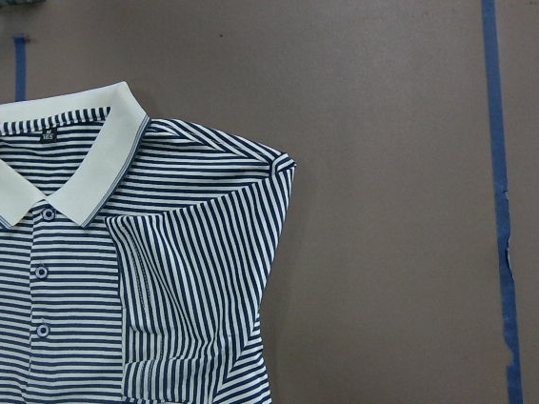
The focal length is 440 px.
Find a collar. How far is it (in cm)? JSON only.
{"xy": [1, 190], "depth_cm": 38.4}
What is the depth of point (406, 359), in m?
0.34
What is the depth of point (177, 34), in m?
0.38
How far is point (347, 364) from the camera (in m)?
0.34
